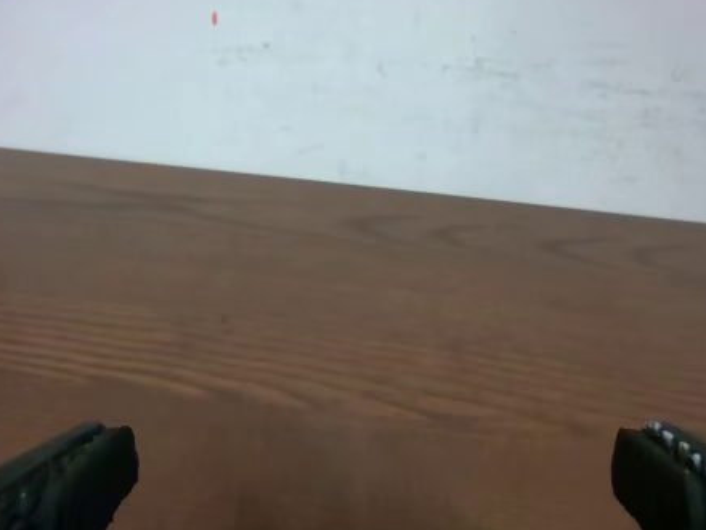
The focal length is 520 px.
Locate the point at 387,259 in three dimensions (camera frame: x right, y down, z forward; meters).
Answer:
(0.032, -0.005, 0.479)

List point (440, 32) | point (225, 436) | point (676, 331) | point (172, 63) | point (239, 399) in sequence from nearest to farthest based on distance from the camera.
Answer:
1. point (225, 436)
2. point (239, 399)
3. point (676, 331)
4. point (440, 32)
5. point (172, 63)

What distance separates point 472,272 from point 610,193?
246 millimetres

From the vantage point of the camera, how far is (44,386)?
12.80 inches

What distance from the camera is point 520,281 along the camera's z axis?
461 millimetres

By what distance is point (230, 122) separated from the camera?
598 mm

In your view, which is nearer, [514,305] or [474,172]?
[514,305]

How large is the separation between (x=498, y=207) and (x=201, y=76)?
36.0 cm

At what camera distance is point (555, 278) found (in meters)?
0.470

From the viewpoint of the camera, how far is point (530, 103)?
55.3 cm

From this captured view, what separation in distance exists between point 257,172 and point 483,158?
0.265m

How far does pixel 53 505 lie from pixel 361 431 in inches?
9.68

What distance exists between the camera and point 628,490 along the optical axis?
0.302 feet

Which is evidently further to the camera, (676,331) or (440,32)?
(440,32)

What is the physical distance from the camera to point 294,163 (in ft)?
2.018

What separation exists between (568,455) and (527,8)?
422mm

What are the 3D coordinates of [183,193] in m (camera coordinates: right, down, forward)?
(-0.180, -0.077, 0.569)

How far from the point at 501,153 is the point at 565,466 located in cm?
38.1

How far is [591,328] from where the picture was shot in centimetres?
40.8

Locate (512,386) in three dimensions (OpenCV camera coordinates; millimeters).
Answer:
(108, 82, 348)

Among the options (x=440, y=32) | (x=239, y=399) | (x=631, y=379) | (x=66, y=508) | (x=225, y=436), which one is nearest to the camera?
(x=66, y=508)

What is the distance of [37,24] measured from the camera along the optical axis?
563mm

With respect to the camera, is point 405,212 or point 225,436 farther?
point 405,212
